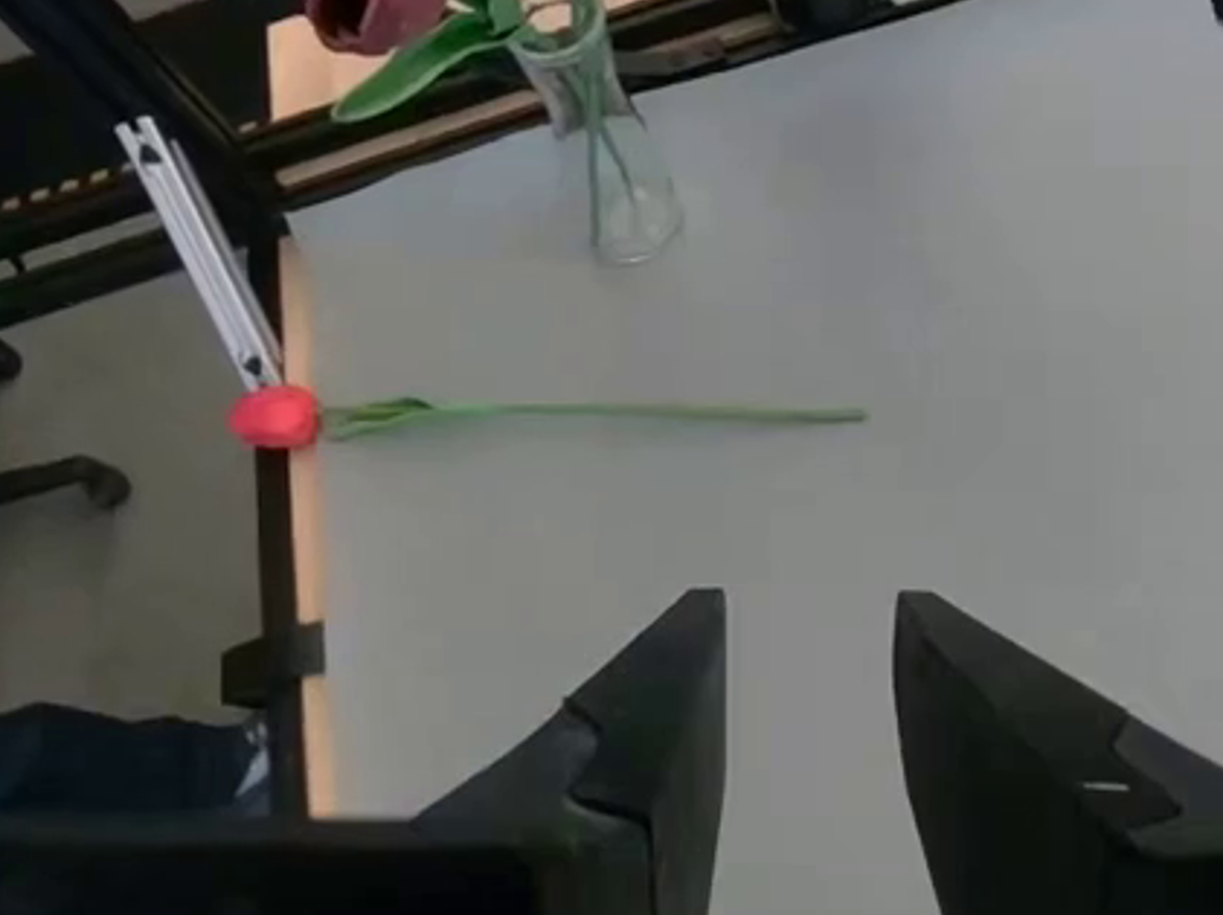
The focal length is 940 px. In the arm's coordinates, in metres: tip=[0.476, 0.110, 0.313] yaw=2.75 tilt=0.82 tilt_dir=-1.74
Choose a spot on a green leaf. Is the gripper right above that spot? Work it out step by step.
Green leaf: pixel (463, 36)
Where the gripper would land: (930, 815)
Offset right in the picture ~ -0.122 m
Offset up in the picture ~ 0.227 m
Picture right, in the arm's axes = (cos(yaw), sin(yaw)) = (cos(2.75), sin(2.75)) = (-0.924, 0.382)
Picture up, in the arm's axes = (-sin(yaw), cos(yaw)) = (-0.382, -0.924)
Move = offset right * picture right + offset up * picture up = -0.122 * (-0.924, 0.382) + 0.227 * (-0.382, -0.924) = (0.026, -0.256) m
Goal = tip + move = (0.476, 0.110) + (0.026, -0.256) = (0.502, -0.146) m
Length of the move = sqrt(0.026**2 + (-0.256)**2) = 0.257 m
Lined up (within 0.02 m)? 0.257 >= 0.02, so no
